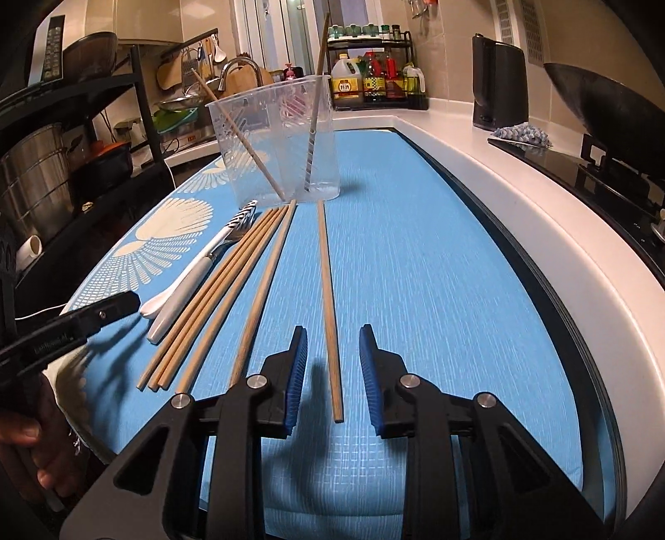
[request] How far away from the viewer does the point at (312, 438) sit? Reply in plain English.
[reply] The distance from the camera to the point at (312, 438) is 11 centimetres.
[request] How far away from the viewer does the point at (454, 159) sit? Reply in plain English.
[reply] The distance from the camera to the point at (454, 159) is 29 centimetres.
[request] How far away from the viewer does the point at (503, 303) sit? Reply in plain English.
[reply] The distance from the camera to the point at (503, 303) is 15 centimetres.
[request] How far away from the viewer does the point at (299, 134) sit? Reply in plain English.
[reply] The distance from the camera to the point at (299, 134) is 27 centimetres.
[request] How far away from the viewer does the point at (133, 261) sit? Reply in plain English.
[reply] The distance from the camera to the point at (133, 261) is 26 centimetres.
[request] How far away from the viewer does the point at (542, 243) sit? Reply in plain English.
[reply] The distance from the camera to the point at (542, 243) is 14 centimetres.
